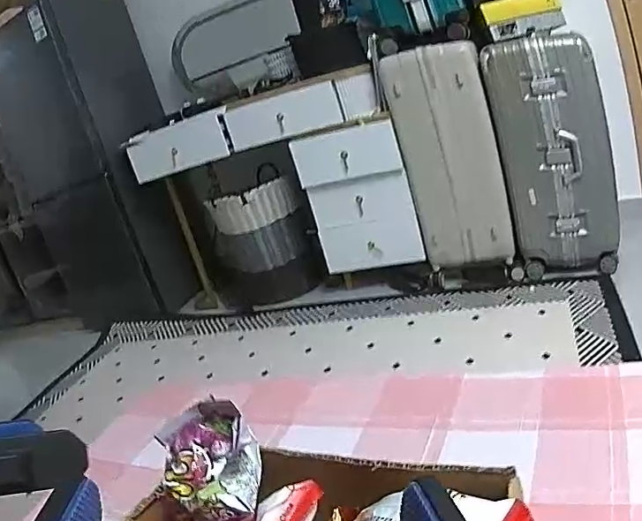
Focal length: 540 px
Let me know the depth of pixel (632, 189).
(1) 1.20 metres
(2) 1.97 metres

2

I'd like the distance from the camera to pixel (231, 175).
(1) 1.30 metres
(2) 2.25 metres

2

Quick one: depth of pixel (514, 159)?
(1) 0.87 metres
(2) 1.63 metres
(3) 0.46 metres
(4) 0.24 metres

2

is pixel (432, 380) behind pixel (373, 212) depth-wise
(1) No
(2) Yes

1

